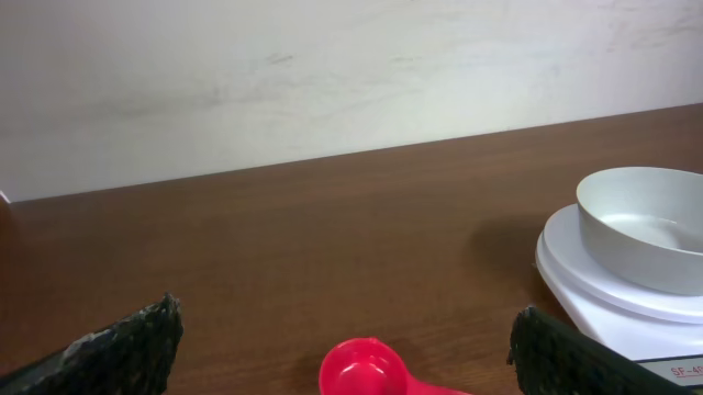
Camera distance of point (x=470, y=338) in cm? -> 28.4 cm
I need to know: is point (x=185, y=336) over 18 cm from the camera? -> yes
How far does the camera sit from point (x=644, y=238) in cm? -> 29.9 cm
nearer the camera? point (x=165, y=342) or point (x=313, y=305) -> point (x=165, y=342)
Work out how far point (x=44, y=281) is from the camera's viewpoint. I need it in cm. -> 41.4 cm
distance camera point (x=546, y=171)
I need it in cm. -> 49.9 cm
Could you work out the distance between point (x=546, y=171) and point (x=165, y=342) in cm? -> 52.6 cm
